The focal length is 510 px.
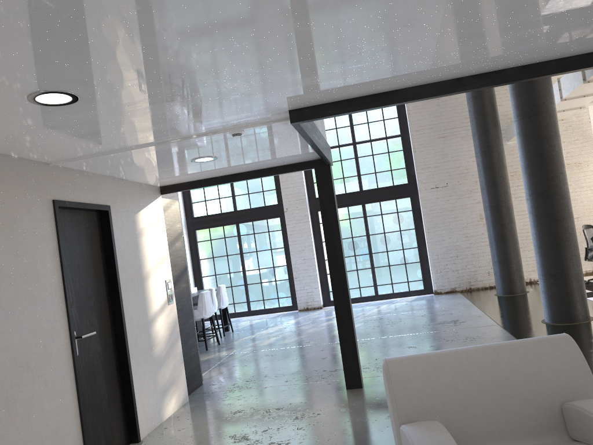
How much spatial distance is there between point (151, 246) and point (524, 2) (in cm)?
397

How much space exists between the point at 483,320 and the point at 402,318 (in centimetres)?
151

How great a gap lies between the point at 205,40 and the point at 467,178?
986 centimetres

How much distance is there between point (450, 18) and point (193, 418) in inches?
159

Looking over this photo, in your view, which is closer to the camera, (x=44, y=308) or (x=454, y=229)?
(x=44, y=308)

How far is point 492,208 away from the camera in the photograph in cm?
960

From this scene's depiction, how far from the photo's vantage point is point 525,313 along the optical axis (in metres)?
7.53

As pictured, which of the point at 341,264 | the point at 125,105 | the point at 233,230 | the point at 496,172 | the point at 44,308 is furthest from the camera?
the point at 233,230

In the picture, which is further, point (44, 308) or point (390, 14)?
point (44, 308)

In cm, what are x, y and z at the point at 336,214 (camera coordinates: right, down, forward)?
(39, -16, 502)

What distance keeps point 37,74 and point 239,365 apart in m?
5.29

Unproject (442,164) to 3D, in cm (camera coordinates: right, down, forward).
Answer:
(315, -143, 1111)

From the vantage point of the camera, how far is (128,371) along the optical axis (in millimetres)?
4327

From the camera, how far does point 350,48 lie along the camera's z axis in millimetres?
2320

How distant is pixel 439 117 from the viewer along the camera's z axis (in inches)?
438

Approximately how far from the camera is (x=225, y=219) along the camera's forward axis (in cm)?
1223

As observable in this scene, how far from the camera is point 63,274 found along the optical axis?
3.66 meters

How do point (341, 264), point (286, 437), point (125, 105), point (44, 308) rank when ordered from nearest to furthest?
point (125, 105) < point (44, 308) < point (286, 437) < point (341, 264)

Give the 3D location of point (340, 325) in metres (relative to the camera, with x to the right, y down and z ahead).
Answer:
(0.43, 0.92, 5.00)

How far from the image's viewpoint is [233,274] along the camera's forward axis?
12254mm

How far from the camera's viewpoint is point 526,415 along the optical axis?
246 centimetres

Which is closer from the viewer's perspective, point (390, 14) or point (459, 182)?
point (390, 14)

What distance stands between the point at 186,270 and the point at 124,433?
218 centimetres
